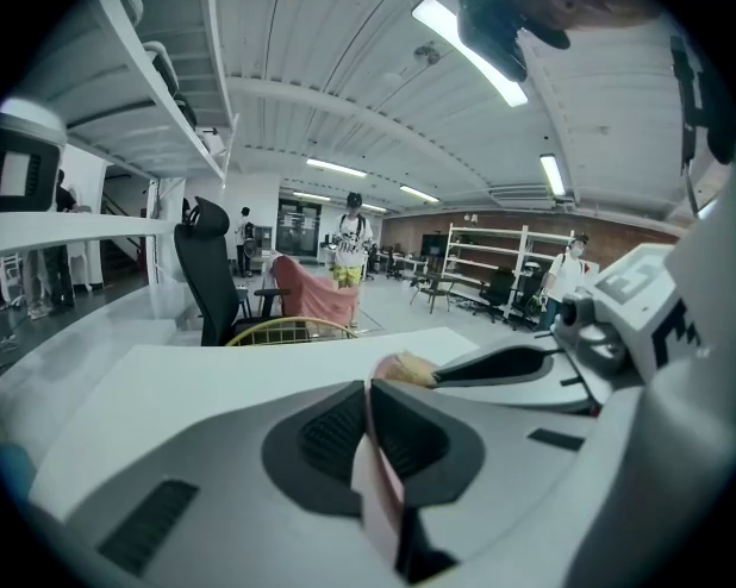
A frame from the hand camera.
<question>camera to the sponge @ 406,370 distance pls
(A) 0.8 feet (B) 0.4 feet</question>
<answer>B</answer>
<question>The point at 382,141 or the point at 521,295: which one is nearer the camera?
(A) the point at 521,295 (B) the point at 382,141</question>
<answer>B</answer>
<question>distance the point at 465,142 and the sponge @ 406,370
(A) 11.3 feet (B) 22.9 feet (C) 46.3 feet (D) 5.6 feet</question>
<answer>A</answer>
